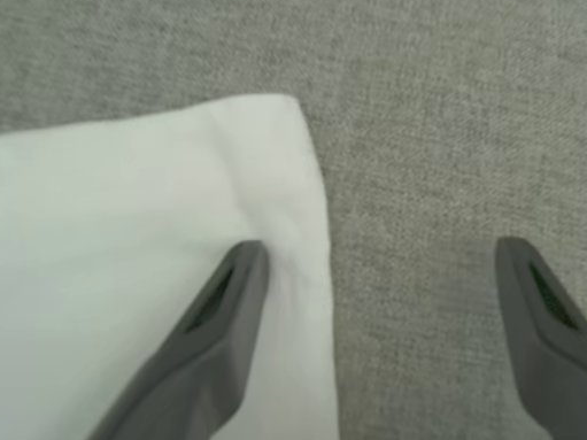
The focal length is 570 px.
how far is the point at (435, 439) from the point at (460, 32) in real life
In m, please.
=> It comes to 0.084 m.
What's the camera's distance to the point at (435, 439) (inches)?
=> Somewhere near 4.0 in.
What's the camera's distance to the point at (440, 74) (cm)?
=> It's roughly 11.8 cm from the lens.
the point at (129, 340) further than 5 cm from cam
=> yes
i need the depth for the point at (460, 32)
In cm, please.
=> It's about 12.1 cm away.
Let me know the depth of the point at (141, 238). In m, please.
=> Somewhere near 0.106 m.
